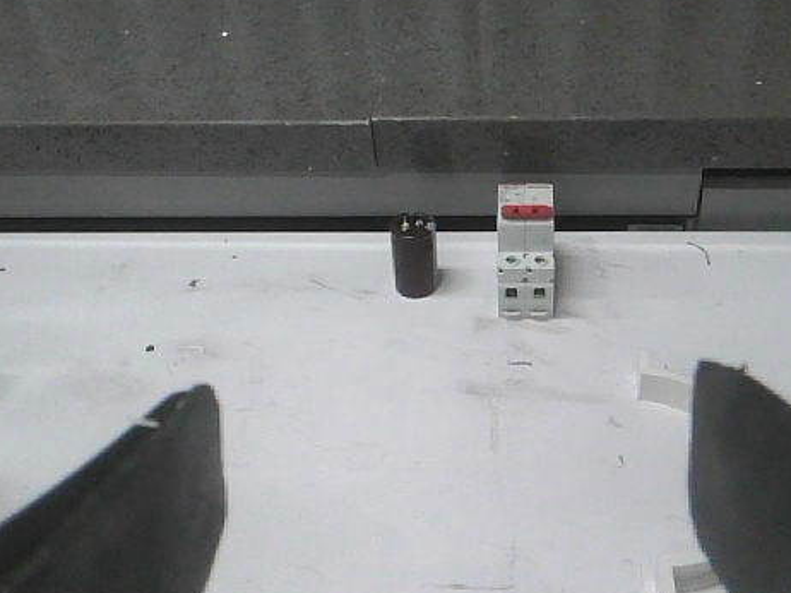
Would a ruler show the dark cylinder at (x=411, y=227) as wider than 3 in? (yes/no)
No
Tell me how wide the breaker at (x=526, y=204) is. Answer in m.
0.034 m
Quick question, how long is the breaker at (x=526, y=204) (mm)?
84 mm
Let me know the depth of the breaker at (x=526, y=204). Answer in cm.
52.1 cm
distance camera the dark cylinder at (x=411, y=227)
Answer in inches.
21.3 in
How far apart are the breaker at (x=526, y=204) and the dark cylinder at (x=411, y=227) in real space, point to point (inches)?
3.0 in
